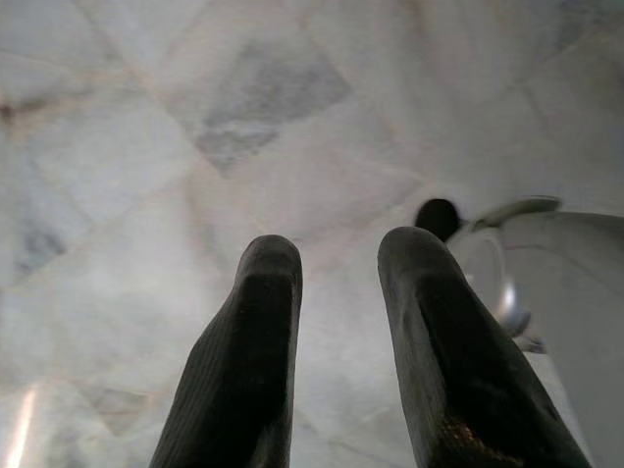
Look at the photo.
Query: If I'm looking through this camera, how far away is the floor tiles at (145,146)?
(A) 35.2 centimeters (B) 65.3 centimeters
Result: B
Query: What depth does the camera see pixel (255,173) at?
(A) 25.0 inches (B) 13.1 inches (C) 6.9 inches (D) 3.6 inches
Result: A
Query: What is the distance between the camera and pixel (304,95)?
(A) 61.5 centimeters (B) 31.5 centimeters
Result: A
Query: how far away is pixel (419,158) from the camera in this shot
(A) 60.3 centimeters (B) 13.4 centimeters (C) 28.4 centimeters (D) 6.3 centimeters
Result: A
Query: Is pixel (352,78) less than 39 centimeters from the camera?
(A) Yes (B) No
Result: B
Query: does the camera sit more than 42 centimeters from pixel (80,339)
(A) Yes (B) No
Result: A
